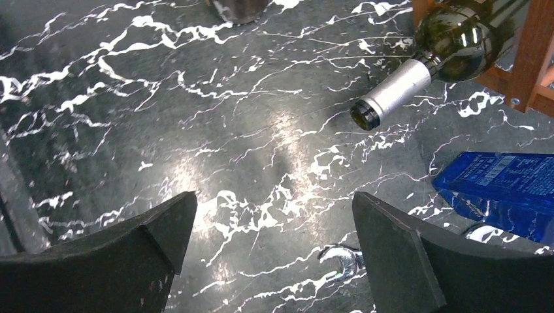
Splitting the image down the middle and listing items per half, on which half's list, left or right, does the bottle at column 468, row 29 appear?
Answer:
right
Turning the image 90 degrees clockwise, in which half would the wine rack at column 522, row 85 land, top or bottom?
Answer:
bottom
